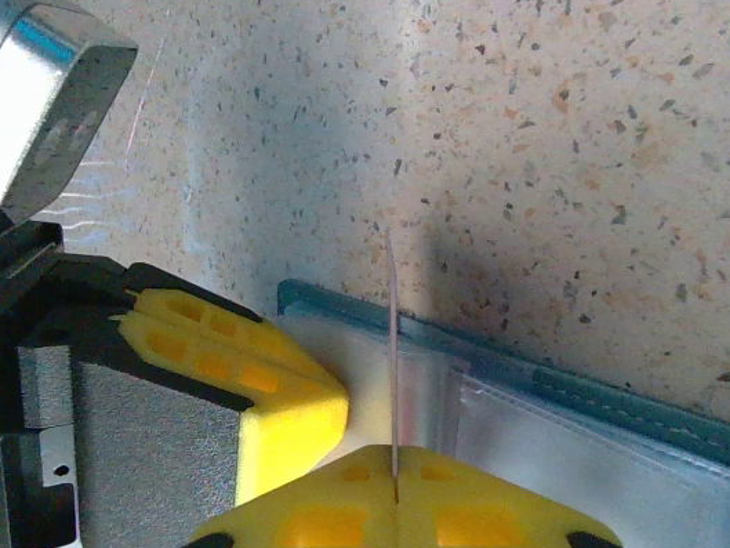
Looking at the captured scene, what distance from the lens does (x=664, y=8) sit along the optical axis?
0.086 metres

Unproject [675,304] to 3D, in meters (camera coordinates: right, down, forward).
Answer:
(0.054, 0.005, 0.091)

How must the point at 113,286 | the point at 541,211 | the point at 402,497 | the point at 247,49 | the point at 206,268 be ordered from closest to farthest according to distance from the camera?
the point at 402,497
the point at 541,211
the point at 113,286
the point at 247,49
the point at 206,268

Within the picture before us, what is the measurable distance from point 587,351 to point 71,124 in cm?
11.2

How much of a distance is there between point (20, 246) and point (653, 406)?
16.2cm

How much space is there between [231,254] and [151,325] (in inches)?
3.39

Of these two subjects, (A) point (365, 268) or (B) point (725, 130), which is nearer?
(B) point (725, 130)

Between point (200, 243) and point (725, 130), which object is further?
point (200, 243)

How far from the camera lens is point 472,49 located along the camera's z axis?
116 mm

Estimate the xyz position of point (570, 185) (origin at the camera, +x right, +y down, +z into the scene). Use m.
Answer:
(0.040, -0.017, 0.103)

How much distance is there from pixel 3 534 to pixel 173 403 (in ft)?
0.166

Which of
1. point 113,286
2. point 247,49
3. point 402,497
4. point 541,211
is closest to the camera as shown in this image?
point 402,497

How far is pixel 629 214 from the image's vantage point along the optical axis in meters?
0.095

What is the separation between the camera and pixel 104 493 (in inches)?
4.70

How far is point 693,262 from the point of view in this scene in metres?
0.088

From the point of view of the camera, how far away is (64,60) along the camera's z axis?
90mm

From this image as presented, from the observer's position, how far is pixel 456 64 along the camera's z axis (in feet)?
0.395

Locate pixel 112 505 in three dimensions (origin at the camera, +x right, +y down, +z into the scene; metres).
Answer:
(-0.056, 0.051, 0.121)

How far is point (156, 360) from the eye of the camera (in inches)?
4.74

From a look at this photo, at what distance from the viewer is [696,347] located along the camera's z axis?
0.294 ft

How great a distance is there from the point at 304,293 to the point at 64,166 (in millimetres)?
79

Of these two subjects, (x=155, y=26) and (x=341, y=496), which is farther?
(x=155, y=26)
